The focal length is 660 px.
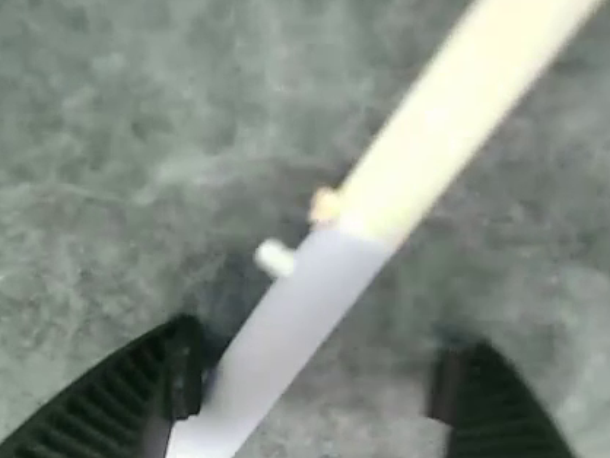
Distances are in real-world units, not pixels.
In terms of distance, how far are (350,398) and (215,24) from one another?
0.073 meters

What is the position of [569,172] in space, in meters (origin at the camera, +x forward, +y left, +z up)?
(0.106, -0.040, 0.009)

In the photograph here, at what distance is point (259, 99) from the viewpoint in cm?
10.0

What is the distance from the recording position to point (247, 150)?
104 millimetres

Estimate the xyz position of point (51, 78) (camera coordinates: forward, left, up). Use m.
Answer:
(0.096, 0.038, 0.023)

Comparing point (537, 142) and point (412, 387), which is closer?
point (537, 142)

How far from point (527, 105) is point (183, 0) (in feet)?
0.171

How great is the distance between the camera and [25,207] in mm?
107

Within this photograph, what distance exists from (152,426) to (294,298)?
0.107 ft

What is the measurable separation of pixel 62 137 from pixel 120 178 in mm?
11

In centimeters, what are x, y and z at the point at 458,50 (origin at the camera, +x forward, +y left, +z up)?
(9.6, -2.2, 2.5)

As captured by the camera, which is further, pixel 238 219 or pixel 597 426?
pixel 597 426

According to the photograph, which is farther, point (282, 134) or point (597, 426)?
point (597, 426)

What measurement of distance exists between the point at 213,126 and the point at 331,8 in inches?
0.97

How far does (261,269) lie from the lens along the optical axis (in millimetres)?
116

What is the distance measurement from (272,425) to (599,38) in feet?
0.283

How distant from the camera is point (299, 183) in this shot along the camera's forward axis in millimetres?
108

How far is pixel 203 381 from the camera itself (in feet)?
0.418

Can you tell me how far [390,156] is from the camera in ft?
0.341

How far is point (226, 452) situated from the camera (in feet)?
0.436

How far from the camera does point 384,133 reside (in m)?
0.103
